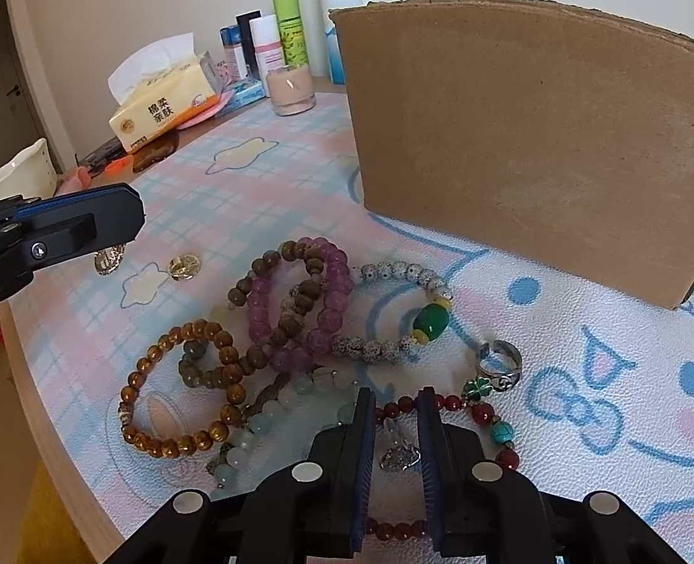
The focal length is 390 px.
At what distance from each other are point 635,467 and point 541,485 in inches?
1.57

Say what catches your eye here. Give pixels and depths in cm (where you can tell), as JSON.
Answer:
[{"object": "purple bead bracelet", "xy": [327, 298]}, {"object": "brown bead bracelet", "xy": [180, 386]}, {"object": "silver ring", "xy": [500, 358]}, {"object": "dark red bead bracelet", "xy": [484, 418]}, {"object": "green stone", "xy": [433, 320], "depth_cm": 15.3}]

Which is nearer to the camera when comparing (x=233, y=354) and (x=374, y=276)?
(x=233, y=354)

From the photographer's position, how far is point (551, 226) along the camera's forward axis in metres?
0.154

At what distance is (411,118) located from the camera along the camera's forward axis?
0.164 meters

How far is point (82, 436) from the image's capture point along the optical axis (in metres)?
0.146

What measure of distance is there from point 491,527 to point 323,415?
0.084 metres

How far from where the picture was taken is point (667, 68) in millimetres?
79

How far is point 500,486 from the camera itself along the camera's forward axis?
6.7 centimetres

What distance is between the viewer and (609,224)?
0.437ft

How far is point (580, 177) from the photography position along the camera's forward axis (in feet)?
0.427

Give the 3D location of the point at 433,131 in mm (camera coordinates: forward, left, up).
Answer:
(162, -37, 68)

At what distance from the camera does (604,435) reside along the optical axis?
0.362 ft

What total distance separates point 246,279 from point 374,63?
0.117m

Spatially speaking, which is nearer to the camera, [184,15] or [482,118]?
[482,118]

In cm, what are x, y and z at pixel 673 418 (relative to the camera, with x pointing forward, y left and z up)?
(10.6, -12.9, -5.3)

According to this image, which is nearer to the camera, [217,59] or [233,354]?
[233,354]

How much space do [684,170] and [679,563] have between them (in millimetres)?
129
